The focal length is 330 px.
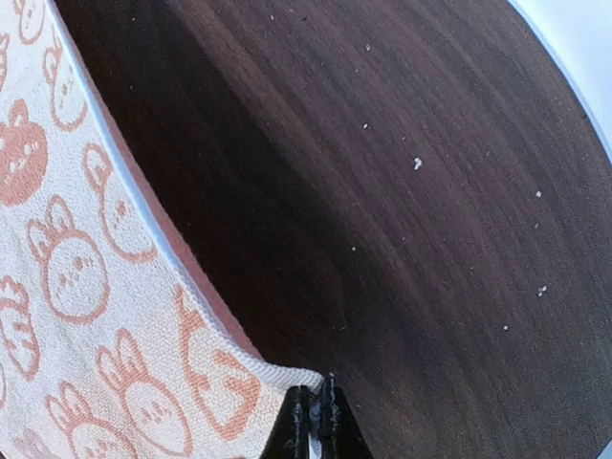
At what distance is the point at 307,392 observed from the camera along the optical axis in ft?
0.285

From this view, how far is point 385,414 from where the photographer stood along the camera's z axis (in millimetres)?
147

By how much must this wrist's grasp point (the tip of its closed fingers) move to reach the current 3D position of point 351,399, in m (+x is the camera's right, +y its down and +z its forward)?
(0.019, 0.031, 0.053)

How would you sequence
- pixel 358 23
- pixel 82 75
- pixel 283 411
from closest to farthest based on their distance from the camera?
pixel 283 411 < pixel 82 75 < pixel 358 23

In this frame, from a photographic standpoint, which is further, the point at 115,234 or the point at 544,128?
the point at 544,128

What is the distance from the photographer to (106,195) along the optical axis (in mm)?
134

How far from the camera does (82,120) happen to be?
0.439 feet

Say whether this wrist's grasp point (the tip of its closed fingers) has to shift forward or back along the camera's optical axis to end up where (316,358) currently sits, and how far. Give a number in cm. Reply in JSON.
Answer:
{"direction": "forward", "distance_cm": 5.3}

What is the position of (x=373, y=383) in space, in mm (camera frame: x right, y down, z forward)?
(31, 78, 147)

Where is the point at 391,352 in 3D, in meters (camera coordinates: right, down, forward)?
(0.040, 0.061, 0.149)

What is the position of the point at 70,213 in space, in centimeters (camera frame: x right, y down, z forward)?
(-12.2, -0.7, 13.4)

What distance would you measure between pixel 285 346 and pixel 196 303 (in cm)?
4.5

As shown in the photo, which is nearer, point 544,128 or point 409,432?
point 409,432

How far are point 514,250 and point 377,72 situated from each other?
125mm

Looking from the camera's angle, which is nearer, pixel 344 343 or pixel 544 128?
pixel 344 343

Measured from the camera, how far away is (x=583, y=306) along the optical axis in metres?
0.165

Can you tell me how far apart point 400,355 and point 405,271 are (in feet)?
0.140

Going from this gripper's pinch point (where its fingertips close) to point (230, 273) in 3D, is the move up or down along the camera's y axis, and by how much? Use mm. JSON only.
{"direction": "up", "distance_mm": 34}

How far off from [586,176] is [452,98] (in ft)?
0.403

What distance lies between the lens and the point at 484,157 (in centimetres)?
16.0

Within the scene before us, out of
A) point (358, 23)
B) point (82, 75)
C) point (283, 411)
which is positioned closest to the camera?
point (283, 411)

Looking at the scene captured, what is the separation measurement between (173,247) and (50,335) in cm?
9.4

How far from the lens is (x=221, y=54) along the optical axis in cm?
14.8

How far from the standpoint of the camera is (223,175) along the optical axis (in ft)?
0.476

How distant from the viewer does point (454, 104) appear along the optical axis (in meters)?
0.160

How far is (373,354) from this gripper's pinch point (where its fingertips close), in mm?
63

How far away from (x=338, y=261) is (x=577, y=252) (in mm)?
167
